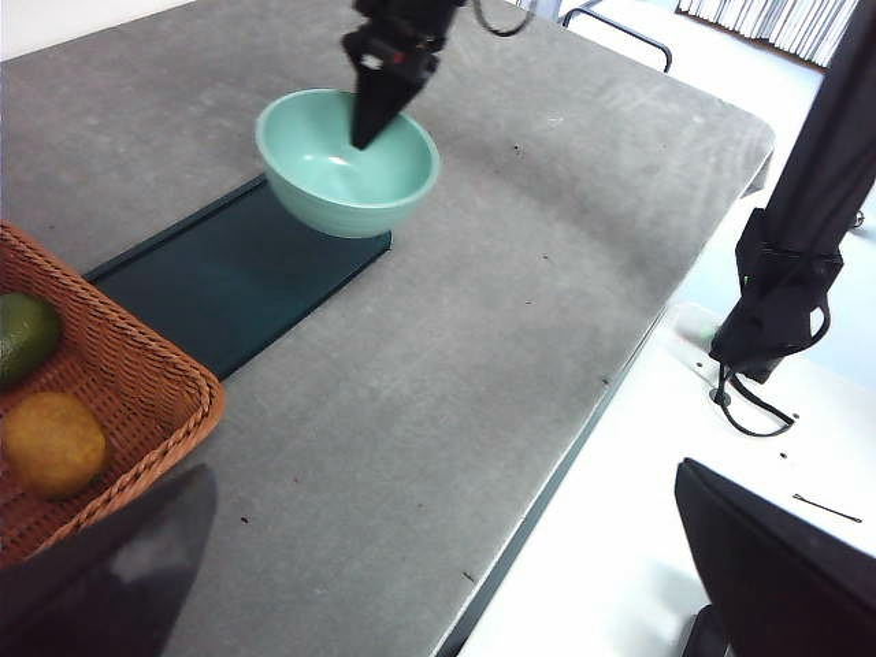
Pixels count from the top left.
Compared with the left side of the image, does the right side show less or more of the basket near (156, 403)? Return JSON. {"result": "less"}
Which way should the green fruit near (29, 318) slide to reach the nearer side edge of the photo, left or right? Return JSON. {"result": "left"}
